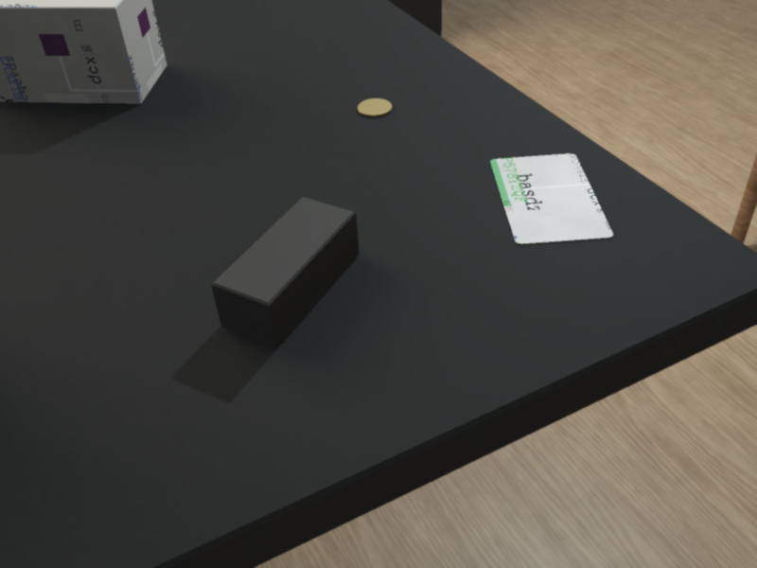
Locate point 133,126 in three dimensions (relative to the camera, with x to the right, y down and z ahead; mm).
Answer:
(-170, -109, 547)

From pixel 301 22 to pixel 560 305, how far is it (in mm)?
393

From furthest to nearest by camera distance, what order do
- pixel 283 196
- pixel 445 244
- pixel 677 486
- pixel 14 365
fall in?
pixel 677 486 > pixel 283 196 > pixel 445 244 > pixel 14 365

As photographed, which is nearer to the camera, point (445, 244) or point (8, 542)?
point (8, 542)

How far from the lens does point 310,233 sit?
0.398 meters

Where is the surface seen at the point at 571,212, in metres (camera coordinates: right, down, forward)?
(0.110, -0.041, 0.450)

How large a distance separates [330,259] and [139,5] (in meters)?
0.285

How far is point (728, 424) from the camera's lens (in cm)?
128.0

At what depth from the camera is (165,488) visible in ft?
1.056

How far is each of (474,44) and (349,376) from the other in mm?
2181

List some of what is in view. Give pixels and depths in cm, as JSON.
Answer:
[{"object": "card", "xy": [549, 200], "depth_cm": 46.0}]

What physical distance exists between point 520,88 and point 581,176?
5.818 ft

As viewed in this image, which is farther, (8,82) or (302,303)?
(8,82)

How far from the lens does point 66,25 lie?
0.536m

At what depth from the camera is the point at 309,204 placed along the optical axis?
1.369 feet

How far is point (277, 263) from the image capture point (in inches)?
15.00

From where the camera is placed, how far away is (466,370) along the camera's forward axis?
36.3 cm

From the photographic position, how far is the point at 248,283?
0.371 meters
